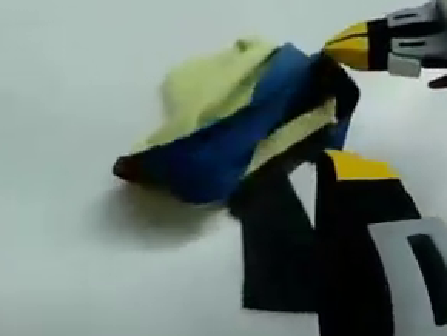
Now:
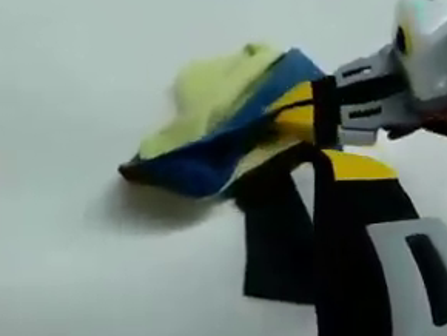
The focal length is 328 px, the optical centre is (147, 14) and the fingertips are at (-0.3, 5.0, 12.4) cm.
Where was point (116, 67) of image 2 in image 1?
[104, 65]
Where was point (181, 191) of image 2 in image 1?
[178, 196]
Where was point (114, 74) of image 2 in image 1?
[102, 73]
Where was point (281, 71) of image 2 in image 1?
[275, 66]
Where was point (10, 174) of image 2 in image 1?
[6, 181]
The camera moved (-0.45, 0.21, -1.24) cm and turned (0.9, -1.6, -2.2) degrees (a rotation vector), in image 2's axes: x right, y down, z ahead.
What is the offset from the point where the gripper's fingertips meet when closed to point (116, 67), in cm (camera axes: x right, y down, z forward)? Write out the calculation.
Match in image 1: (104, 65)
Lens distortion: small
Without the rotation = (104, 65) rotated by (-0.9, 1.6, 2.2) degrees = (111, 69)
Parallax in x = 111 - 116 = -5 px, too small to triangulate
Estimated depth: about 34.6 cm
Right of the camera = (x - centre x) * depth / focal length = (116 - 147) * 34.6 / 328 = -3.3 cm
Down from the camera = (y - centre y) * depth / focal length = (67 - 14) * 34.6 / 328 = 5.6 cm
Offset = (right, down, depth) - fingertips = (-3.3, 5.6, 34.6) - (-0.3, 5.0, 12.4) = (-3.0, 0.6, 22.2) cm
Between the fingers? no
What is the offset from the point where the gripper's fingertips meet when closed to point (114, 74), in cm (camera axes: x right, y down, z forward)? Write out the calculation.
Match in image 1: (102, 73)
Lens distortion: small
Without the rotation = (102, 73) rotated by (-0.9, 1.6, 2.2) degrees = (109, 77)
Parallax in x = 109 - 114 = -5 px, too small to triangulate
Estimated depth: about 33.6 cm
Right of the camera: about -3.4 cm
Down from the camera: about 6.3 cm
Offset = (right, down, depth) - fingertips = (-3.4, 6.3, 33.6) - (-0.3, 5.0, 12.4) = (-3.1, 1.3, 21.2) cm
Between the fingers? no
